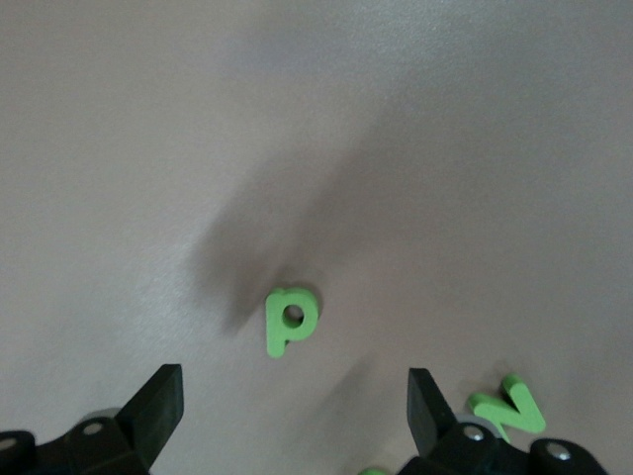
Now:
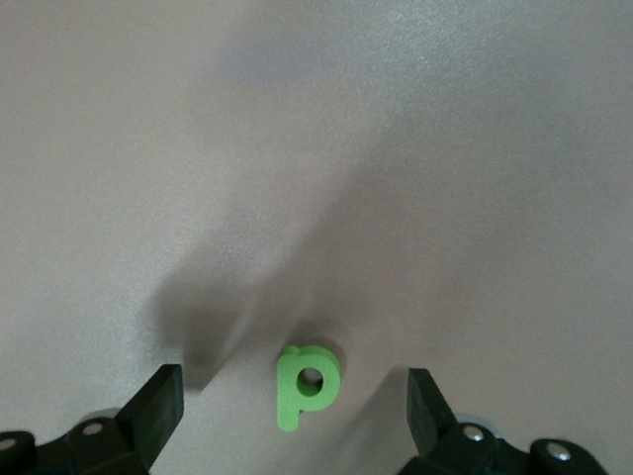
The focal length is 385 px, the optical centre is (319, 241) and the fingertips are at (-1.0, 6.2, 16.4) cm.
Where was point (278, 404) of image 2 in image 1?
[267, 335]
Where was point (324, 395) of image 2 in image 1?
[305, 327]
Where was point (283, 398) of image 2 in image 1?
[271, 330]
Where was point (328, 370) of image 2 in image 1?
[308, 306]
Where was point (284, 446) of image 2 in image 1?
[273, 372]
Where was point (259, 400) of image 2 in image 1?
[252, 334]
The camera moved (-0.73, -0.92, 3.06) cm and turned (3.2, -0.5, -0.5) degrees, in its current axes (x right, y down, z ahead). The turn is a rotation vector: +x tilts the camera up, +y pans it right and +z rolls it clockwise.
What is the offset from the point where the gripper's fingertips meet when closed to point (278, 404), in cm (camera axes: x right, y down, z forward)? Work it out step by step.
Match in image 1: (267, 335)
Lens distortion: small
With the camera's turn undone = (267, 335) rotated by (-3.2, 0.5, 0.5) degrees = (269, 358)
Shift in y = 358 - 404 = -46 px
Pixels from centre = 358 - 241 = 117 px
Depth = (focal length * move down - pixels from centre * move ahead) / shift = (385 * (-0.92) - 117 * 3.06) / (-46) = (-354.2 - 358.02) / (-46) = -712.22 / (-46) = 15.5 cm
Right of the camera = (x - centre x) * depth / focal length = (278 - 319) * 15.5 / 385 = -1.7 cm
Down from the camera = (y - centre y) * depth / focal length = (404 - 241) * 15.5 / 385 = 6.6 cm
Offset = (right, down, depth) - fingertips = (-1.7, 6.6, 15.5) - (-1.0, 6.2, 16.4) = (-0.7, 0.4, -0.9) cm
Between the fingers? yes
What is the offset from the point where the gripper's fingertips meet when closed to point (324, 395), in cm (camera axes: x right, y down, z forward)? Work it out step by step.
Match in image 1: (305, 327)
Lens distortion: small
With the camera's turn undone = (305, 327) rotated by (-3.2, 0.5, 0.5) degrees = (307, 350)
Shift in y = 350 - 395 = -45 px
Pixels from centre = 350 - 241 = 109 px
Depth = (focal length * move down - pixels from centre * move ahead) / shift = (385 * (-0.92) - 109 * 3.06) / (-45) = (-354.2 - 333.54) / (-45) = -687.74 / (-45) = 15.3 cm
Right of the camera = (x - centre x) * depth / focal length = (324 - 319) * 15.3 / 385 = 0.2 cm
Down from the camera = (y - centre y) * depth / focal length = (395 - 241) * 15.3 / 385 = 6.1 cm
Offset = (right, down, depth) - fingertips = (0.2, 6.1, 15.3) - (-1.0, 6.2, 16.4) = (1.2, -0.1, -1.1) cm
Between the fingers? yes
